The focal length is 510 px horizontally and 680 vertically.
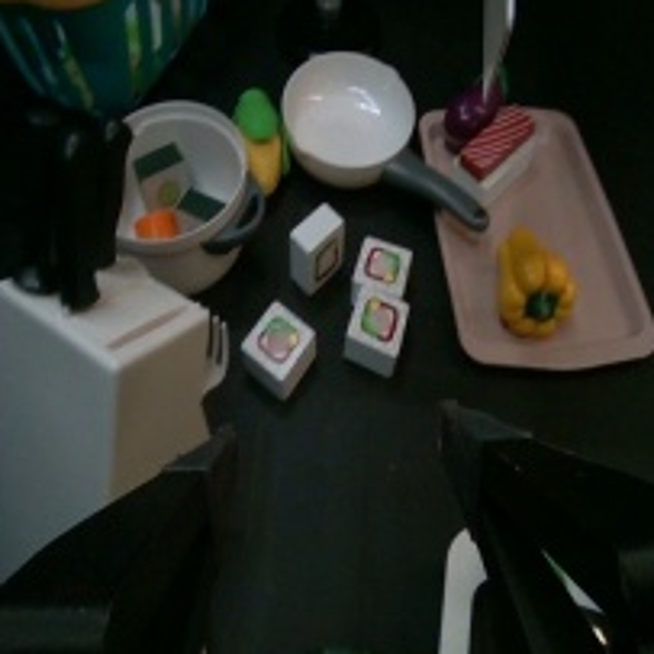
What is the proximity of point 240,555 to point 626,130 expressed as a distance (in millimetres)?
473

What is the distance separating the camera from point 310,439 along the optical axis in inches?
13.62

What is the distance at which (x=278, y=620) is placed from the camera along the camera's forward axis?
0.965 ft

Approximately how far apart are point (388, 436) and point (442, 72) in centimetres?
32.5

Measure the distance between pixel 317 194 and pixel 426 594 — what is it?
0.264 meters

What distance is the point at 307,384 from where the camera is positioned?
36.5 centimetres

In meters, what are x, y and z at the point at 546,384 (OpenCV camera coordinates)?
(0.162, 0.032, 0.371)

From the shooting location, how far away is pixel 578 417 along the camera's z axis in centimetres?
36.0

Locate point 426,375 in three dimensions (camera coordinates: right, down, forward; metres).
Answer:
(0.074, 0.027, 0.372)

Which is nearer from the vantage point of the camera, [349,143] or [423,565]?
[423,565]

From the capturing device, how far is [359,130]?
0.473 meters

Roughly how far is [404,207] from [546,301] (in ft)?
0.444

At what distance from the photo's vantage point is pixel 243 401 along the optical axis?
35.8 centimetres

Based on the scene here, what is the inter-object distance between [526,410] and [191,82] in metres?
0.392

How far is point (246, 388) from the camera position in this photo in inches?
14.24

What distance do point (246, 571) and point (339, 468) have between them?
7.8 cm

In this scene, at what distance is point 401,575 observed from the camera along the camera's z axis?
308mm

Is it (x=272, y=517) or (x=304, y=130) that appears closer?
(x=272, y=517)

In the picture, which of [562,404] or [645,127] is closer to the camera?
[562,404]

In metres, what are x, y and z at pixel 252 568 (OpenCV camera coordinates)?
(-0.046, 0.112, 0.307)

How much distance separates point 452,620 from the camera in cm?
27.5
